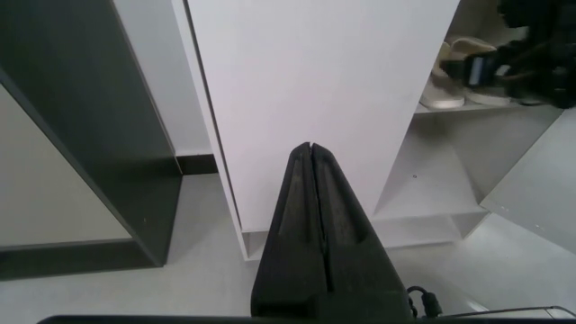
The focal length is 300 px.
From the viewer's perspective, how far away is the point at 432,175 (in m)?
0.552

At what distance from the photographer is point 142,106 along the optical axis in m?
0.514

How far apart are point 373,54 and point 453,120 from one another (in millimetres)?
405

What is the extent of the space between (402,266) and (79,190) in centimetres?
55.2

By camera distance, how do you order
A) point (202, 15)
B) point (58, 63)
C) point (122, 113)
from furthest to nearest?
point (122, 113) > point (58, 63) > point (202, 15)

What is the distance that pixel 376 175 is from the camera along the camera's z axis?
1.338 feet

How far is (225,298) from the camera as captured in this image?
527mm

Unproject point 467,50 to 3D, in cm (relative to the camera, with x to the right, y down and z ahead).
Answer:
(27.4, -17.6, 44.4)

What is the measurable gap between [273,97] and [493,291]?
55.5 cm

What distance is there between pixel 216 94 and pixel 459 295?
21.71 inches

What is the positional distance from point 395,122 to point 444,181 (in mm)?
277

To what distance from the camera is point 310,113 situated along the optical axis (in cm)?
31.5

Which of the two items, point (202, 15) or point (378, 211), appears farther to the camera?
point (378, 211)

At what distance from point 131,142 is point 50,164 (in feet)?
0.467

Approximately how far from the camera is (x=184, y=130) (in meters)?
0.620

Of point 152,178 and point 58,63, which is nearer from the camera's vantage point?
point 58,63

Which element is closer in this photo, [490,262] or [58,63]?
[58,63]

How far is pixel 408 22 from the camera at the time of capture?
0.250 m

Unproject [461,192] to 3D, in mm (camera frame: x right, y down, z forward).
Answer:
(313, 47, 527)

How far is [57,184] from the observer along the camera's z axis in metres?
0.359

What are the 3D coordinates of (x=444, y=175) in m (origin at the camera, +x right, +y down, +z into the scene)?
(0.294, 0.017, 0.551)

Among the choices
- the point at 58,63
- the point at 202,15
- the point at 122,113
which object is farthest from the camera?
the point at 122,113

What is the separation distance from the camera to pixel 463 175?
0.549m
